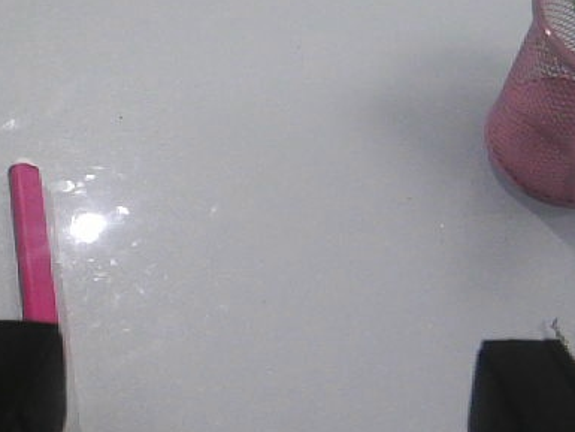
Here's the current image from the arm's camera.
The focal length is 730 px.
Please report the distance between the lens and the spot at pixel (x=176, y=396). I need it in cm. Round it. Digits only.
33
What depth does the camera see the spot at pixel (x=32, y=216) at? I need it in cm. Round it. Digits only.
36
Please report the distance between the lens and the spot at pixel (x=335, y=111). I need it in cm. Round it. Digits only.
40
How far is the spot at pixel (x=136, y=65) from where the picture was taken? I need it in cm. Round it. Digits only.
42
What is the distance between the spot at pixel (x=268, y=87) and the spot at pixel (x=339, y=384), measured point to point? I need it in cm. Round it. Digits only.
17
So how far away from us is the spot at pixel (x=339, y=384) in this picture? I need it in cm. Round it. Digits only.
33
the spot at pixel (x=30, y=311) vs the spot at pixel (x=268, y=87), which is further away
spot at pixel (x=268, y=87)
